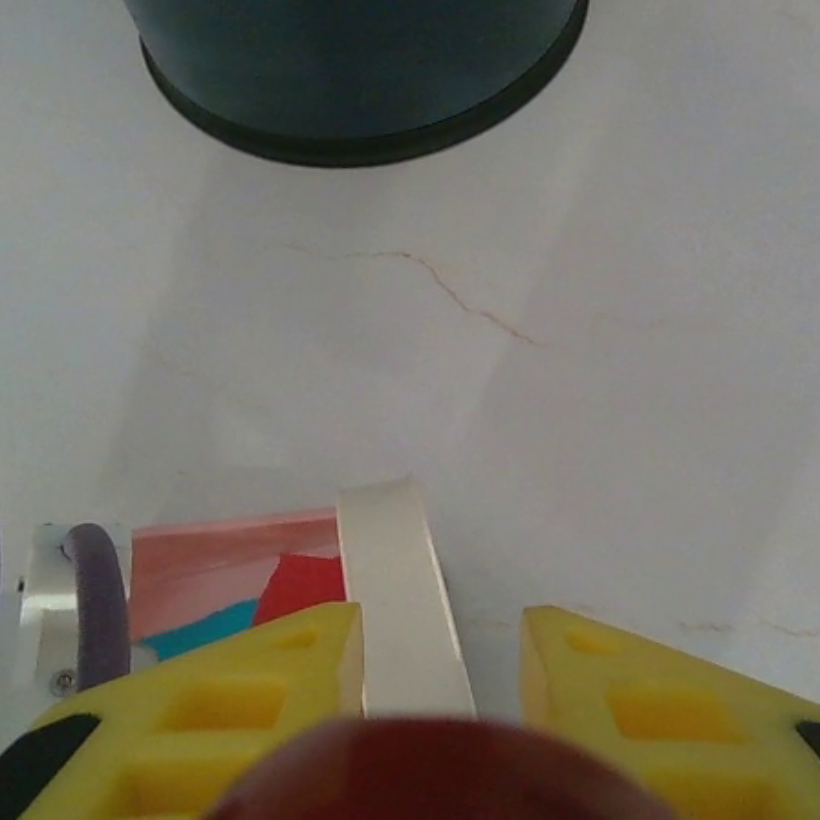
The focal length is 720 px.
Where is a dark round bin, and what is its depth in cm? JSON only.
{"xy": [310, 52], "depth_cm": 27.6}
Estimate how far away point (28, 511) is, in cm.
27.7
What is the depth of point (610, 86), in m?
0.339
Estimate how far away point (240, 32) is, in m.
0.272
